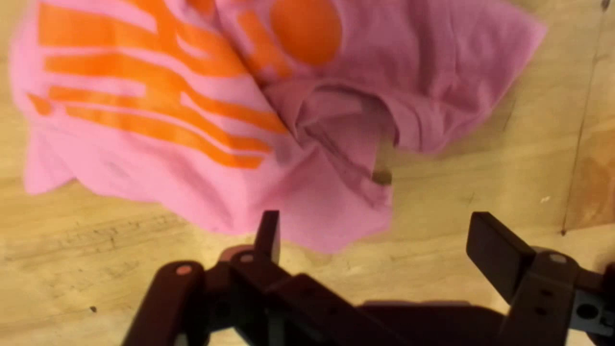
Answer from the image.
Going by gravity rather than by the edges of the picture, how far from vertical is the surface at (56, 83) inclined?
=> Approx. 77°
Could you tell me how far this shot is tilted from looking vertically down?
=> Approx. 27°
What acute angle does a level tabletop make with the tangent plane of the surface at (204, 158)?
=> Approx. 14°
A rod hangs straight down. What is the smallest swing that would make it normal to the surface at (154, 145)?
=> Approx. 13°
